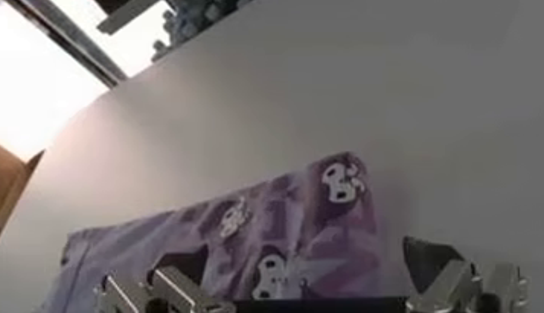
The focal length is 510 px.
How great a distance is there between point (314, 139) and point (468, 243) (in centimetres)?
13.6

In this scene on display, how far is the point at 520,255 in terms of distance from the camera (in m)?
0.207

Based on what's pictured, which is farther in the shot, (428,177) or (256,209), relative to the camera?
(256,209)

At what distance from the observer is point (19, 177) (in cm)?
249.9

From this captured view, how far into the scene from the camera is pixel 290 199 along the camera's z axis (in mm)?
283

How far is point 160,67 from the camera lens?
0.582 metres

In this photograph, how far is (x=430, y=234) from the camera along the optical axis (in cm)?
24.1

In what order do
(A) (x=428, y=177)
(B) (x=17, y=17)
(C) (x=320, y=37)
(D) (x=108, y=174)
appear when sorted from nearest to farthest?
1. (A) (x=428, y=177)
2. (C) (x=320, y=37)
3. (D) (x=108, y=174)
4. (B) (x=17, y=17)

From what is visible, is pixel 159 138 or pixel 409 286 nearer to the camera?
pixel 409 286

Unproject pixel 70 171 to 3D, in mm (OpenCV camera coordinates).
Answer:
(-226, 17, 580)

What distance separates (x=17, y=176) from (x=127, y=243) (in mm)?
2414

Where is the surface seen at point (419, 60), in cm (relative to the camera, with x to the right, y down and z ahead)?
(9.4, -6.1, 31.4)

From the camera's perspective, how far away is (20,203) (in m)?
0.628

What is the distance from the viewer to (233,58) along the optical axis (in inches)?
18.76

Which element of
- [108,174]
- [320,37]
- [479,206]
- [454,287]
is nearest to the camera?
[454,287]

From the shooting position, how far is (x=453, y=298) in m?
0.165

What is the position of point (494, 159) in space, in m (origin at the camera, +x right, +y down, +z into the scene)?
(0.108, 0.001, 0.241)

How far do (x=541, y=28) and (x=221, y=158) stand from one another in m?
0.238

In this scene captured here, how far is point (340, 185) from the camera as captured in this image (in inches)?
10.24

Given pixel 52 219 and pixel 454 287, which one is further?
pixel 52 219

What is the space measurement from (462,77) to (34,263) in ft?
1.425

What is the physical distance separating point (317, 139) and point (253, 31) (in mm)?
188

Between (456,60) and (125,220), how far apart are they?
0.297 m
